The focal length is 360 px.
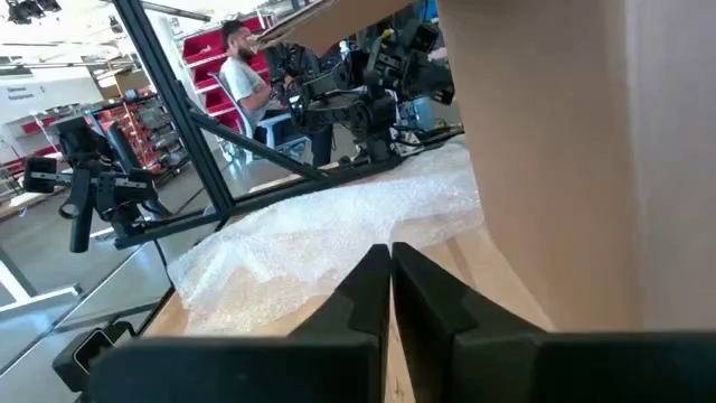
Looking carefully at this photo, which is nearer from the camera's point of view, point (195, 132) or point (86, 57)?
point (195, 132)

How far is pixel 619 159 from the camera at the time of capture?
14.9 cm

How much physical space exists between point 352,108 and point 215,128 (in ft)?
0.887

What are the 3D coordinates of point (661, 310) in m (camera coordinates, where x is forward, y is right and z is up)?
(0.160, 0.136, -0.048)

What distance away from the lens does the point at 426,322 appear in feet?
0.229

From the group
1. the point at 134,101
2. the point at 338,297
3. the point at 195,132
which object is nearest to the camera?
the point at 338,297

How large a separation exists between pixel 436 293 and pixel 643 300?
5.79 inches

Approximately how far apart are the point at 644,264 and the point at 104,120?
4.291 metres

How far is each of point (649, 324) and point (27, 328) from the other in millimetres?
2867

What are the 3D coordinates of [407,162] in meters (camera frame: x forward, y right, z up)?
(0.740, 0.103, 0.081)

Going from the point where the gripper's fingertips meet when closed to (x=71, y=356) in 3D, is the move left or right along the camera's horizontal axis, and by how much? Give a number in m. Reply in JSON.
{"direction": "left", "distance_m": 0.304}

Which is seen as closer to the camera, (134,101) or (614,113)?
(614,113)

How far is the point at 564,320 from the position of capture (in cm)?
25.5

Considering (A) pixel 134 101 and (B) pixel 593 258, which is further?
(A) pixel 134 101

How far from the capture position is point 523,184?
0.266m

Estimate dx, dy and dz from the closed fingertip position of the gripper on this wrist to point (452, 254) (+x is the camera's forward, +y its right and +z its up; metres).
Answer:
(0.302, 0.097, -0.040)

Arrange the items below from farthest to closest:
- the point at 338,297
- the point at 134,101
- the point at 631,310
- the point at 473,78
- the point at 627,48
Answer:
1. the point at 134,101
2. the point at 473,78
3. the point at 631,310
4. the point at 627,48
5. the point at 338,297

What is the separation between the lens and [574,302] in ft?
0.752

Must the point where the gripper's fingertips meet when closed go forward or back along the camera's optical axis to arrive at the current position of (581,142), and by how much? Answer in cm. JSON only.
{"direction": "forward", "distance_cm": 6.2}

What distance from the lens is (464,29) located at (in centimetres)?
30.1

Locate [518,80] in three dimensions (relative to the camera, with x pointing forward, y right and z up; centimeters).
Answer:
(22.4, 10.0, 7.6)

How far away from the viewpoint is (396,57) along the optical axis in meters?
0.562

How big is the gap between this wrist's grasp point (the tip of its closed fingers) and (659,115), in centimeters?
11.2

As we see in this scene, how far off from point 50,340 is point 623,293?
244.6cm

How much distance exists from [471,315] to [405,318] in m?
0.026

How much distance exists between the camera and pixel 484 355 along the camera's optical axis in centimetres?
4.8

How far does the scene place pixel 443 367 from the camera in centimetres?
6.2
